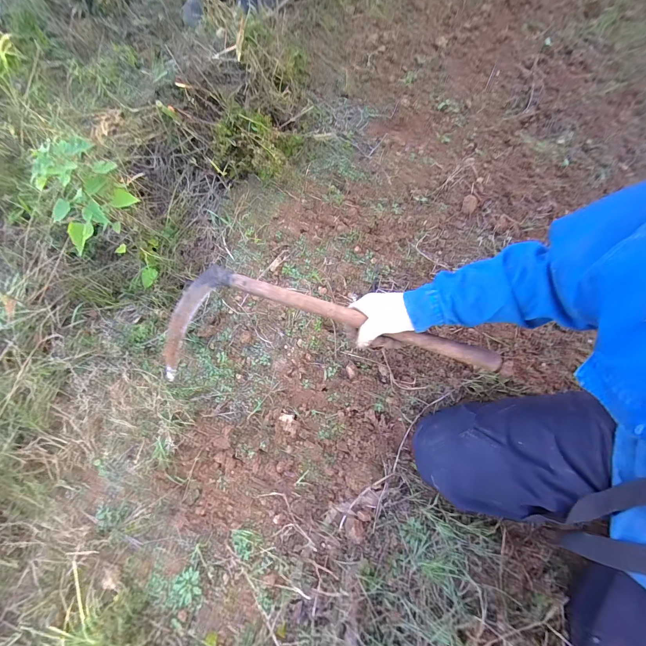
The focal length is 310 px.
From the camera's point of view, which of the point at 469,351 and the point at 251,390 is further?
the point at 251,390

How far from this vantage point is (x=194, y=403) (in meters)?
0.655

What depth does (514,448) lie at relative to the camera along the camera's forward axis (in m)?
0.471

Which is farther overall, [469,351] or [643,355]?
[469,351]

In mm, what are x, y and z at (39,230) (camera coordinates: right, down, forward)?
(-738, -240, 814)

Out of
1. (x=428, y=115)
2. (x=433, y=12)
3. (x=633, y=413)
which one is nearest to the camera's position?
(x=633, y=413)

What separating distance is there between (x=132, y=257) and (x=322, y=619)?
87.9 cm

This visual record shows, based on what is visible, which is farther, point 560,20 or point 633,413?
point 560,20

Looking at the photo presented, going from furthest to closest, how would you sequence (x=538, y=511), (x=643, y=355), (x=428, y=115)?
1. (x=428, y=115)
2. (x=538, y=511)
3. (x=643, y=355)

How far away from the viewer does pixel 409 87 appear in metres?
0.920

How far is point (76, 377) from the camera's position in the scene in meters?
0.660

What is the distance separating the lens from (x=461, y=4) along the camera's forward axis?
993 millimetres

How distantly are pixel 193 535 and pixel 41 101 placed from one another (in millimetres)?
1425

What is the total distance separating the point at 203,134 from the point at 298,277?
456 mm

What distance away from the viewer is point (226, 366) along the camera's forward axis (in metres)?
0.683

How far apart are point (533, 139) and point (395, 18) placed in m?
0.745

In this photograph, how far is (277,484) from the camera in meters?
0.561

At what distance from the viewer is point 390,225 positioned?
743 mm

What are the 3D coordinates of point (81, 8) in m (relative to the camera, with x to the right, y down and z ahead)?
(-1.036, -1.350, 1.342)

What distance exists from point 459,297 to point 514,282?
7.2cm

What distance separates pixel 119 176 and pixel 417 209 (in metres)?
0.781

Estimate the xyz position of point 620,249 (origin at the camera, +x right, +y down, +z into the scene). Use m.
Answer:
(0.226, -0.055, 0.237)

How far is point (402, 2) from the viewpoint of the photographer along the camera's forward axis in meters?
1.220
